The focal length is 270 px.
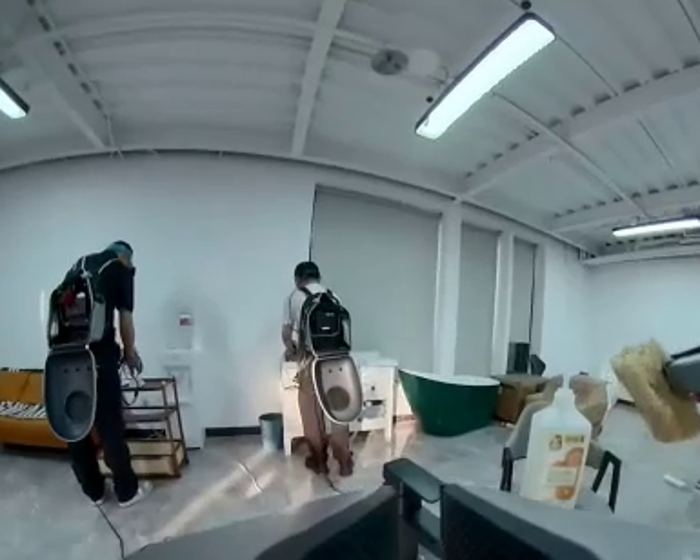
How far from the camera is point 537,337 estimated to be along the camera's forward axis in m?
3.31

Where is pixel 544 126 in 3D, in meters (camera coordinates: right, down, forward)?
(1.292, -1.178, 1.601)

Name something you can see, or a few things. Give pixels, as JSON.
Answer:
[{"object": "handle", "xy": [404, 502]}]

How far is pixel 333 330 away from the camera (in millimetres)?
1807

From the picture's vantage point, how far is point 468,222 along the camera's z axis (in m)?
3.29

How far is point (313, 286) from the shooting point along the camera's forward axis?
2032 mm

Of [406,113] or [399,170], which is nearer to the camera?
[406,113]

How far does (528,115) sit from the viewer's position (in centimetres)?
156.3

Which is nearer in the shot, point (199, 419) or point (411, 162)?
point (199, 419)

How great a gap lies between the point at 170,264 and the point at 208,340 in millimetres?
771

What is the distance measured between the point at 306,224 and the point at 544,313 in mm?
3359

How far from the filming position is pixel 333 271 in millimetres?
2898

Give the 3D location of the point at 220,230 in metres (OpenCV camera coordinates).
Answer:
(-1.197, -0.488, 2.578)

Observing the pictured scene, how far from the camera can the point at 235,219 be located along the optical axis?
262.4 centimetres

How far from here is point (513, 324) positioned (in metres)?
3.33

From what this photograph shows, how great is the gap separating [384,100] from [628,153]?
2.15 m

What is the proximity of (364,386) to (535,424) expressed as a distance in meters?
1.99
